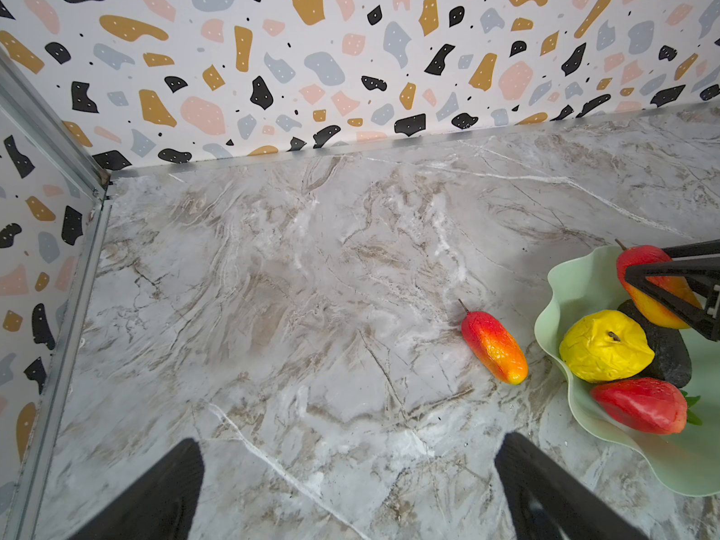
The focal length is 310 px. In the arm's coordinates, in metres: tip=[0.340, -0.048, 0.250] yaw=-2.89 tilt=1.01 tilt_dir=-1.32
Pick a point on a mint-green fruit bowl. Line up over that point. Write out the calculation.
Mint-green fruit bowl: at (705, 450)
Spot straight below the gripper: (346, 470)
Offset right in the picture ≈ 0.339 m
Offset up in the picture ≈ 0.011 m
Picture right, in the arm's axes = (cos(yaw), sin(yaw)) = (cos(-2.89), sin(-2.89)) = (-0.969, -0.249)
Picture up, in the arm's axes = (-sin(yaw), cos(yaw)) = (0.249, -0.969)
Move = offset right × picture right + offset up × picture up = 0.339 × (-0.969, -0.249) + 0.011 × (0.249, -0.969) = (-0.326, -0.095) m
New position = tip + move = (0.340, -0.048) + (-0.326, -0.095) = (0.014, -0.143) m
Distance to move = √((-0.326)² + (-0.095)²) = 0.340 m
Lined up before the move (within 0.02 m)? 0.340 ≥ 0.02, so no
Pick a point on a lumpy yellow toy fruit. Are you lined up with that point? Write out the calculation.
Lumpy yellow toy fruit: at (605, 351)
Spot straight below the gripper: (346, 470)
Offset right in the picture ≈ 0.250 m
Offset up in the picture ≈ 0.089 m
Picture right, in the arm's axes = (cos(yaw), sin(yaw)) = (cos(-2.89), sin(-2.89)) = (-0.969, -0.249)
Picture up, in the arm's axes = (-sin(yaw), cos(yaw)) = (0.249, -0.969)
Move = offset right × picture right + offset up × picture up = 0.250 × (-0.969, -0.249) + 0.089 × (0.249, -0.969) = (-0.220, -0.148) m
New position = tip + move = (0.340, -0.048) + (-0.220, -0.148) = (0.120, -0.196) m
Distance to move = √((-0.220)² + (-0.148)²) = 0.265 m
Lined up (within 0.02 m)? 0.265 ≥ 0.02, so no
